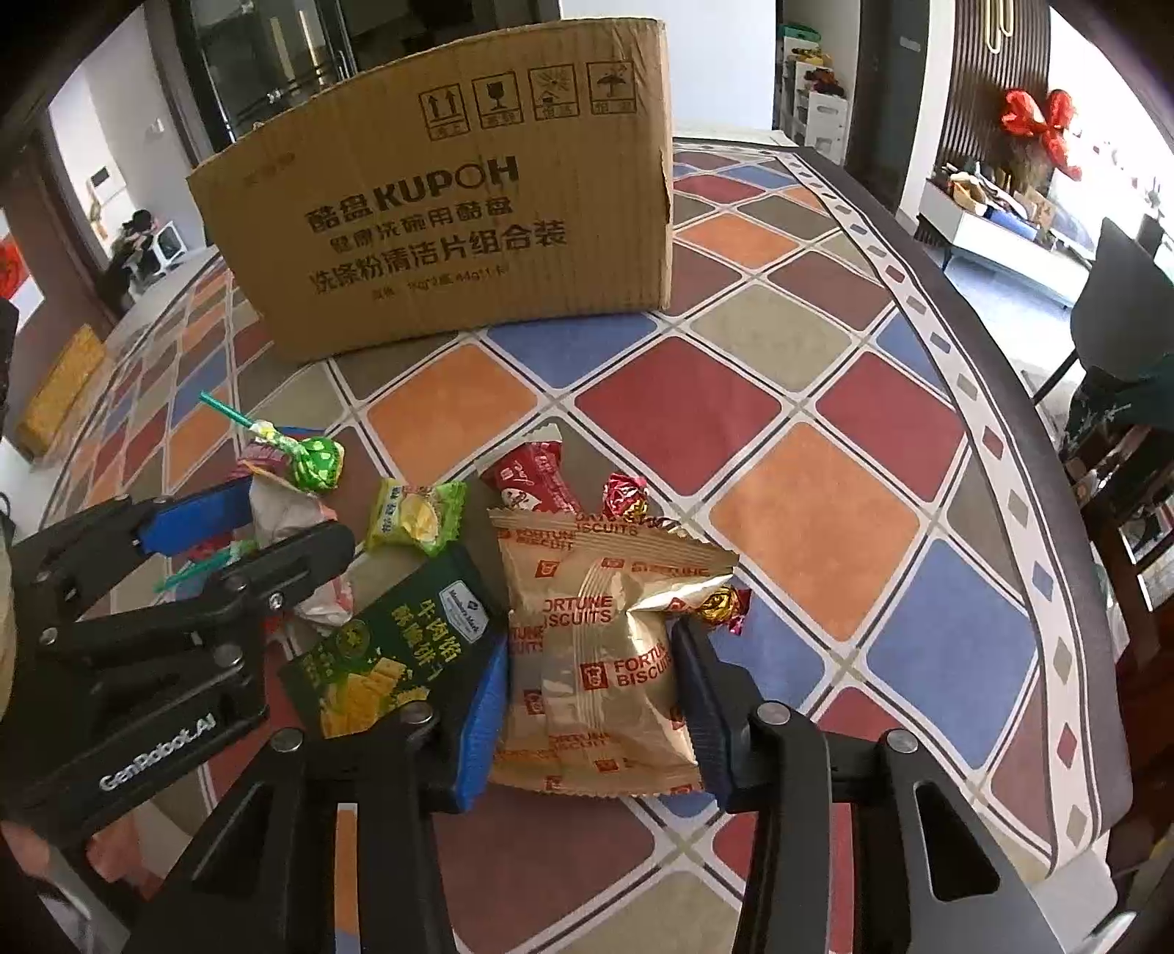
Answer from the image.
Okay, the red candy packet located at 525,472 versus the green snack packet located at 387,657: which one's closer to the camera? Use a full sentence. In the depth comparison of the red candy packet located at 525,472 and the green snack packet located at 387,657, the closer one is the green snack packet.
